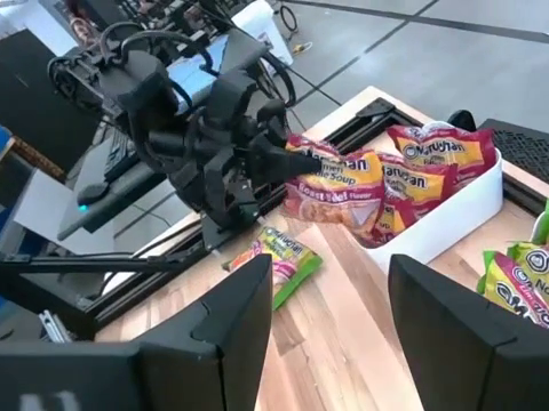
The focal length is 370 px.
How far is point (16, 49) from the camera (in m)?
3.82
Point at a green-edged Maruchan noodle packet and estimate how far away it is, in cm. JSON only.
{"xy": [296, 262], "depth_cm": 55.3}
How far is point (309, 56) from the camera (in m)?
3.58
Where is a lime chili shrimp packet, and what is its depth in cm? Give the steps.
Location: (334, 195)
Edge pixels: (291, 179), (383, 198)
Span in pixels = √((383 − 291)² + (198 − 179)²) = 94 px
Actual span ≈ 10.8 cm
Depth = focal length × actual span ÷ span in pixels = 370 × 10.8 ÷ 94 = 42.5 cm
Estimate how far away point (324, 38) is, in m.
3.70
